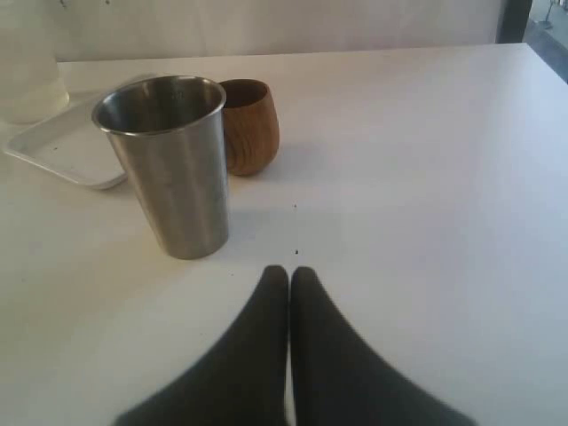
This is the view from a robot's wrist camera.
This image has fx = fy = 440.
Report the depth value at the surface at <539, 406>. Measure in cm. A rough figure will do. 23 cm
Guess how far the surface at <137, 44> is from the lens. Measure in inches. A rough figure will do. 29 in
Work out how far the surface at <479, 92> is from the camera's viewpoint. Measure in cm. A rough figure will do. 55 cm
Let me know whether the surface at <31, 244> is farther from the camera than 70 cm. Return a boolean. false
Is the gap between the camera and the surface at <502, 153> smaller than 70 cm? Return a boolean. true
